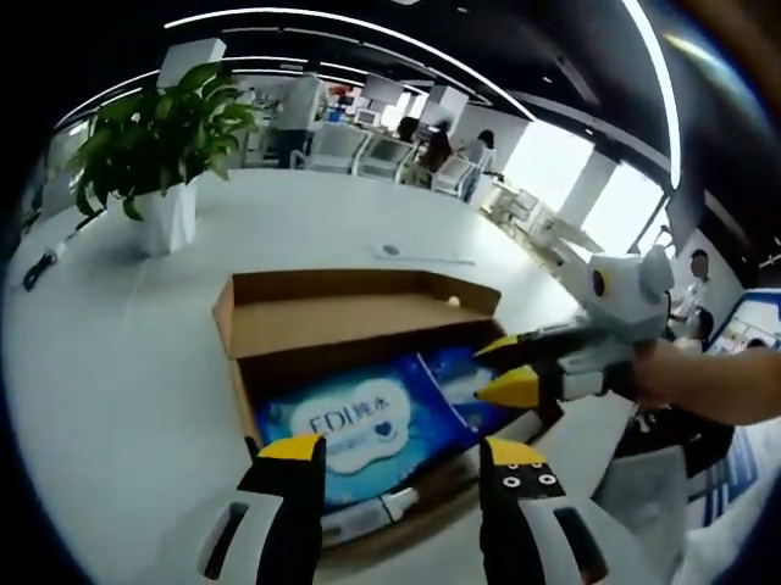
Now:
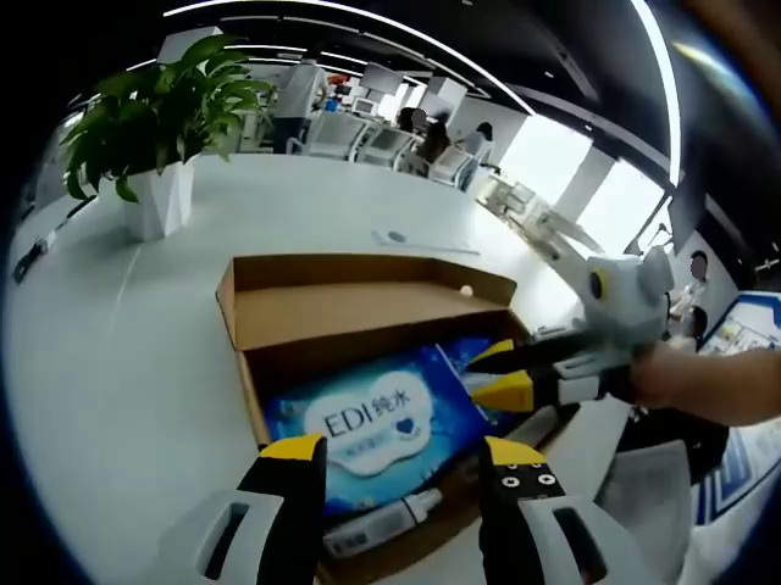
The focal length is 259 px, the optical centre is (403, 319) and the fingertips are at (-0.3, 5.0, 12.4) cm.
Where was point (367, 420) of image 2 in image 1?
[348, 423]
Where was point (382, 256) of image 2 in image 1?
[372, 270]
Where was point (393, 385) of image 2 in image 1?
[374, 392]
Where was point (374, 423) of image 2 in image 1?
[354, 426]
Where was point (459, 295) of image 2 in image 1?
[446, 306]
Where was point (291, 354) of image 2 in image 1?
[281, 362]
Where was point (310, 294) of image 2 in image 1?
[303, 307]
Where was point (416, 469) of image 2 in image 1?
[393, 470]
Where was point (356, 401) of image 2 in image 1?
[339, 406]
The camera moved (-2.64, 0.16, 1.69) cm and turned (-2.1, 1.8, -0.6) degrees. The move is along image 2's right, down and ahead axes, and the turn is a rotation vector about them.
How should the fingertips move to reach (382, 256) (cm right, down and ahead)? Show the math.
Same point in image 1: (372, 270)
Lens distortion: small
Corrected for the turn = (372, 270) rotated by (2.1, -1.8, 0.6) degrees = (364, 259)
Parallax in x = 364 - 382 = -18 px
Pixels from centre = 364 - 403 = -39 px
Depth = (focal length * move right - pixels from centre * move ahead) / parallax = (259 * (-2.64) - (-39) * 1.69) / (-18) = (-683.76 - (-65.91)) / (-18) = -617.85 / (-18) = 34.3 cm
Right of the camera ≈ -2.8 cm
Down from the camera ≈ -8.5 cm
From the fingertips = (right, down, depth) - fingertips = (-2.8, -8.5, 34.3) - (-0.3, 5.0, 12.4) = (-2.5, -13.5, 21.9) cm
If I closed now, would that point be between the fingertips? no
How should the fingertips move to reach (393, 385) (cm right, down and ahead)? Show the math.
Same point in image 1: (374, 392)
Lens distortion: small
Corrected for the turn = (374, 392) rotated by (2.1, -1.8, 0.6) degrees = (365, 382)
Parallax in x = 365 - 393 = -28 px
Pixels from centre = 365 - 403 = -38 px
Depth = (focal length * move right - pixels from centre * move ahead) / parallax = (259 * (-2.64) - (-38) * 1.69) / (-28) = (-683.76 - (-64.22)) / (-28) = -619.54 / (-28) = 22.1 cm
Right of the camera ≈ -0.8 cm
Down from the camera ≈ 5.8 cm
From the fingertips = (right, down, depth) - fingertips = (-0.8, 5.8, 22.1) - (-0.3, 5.0, 12.4) = (-0.5, 0.8, 9.7) cm
If I closed now, would that point be between the fingertips? no
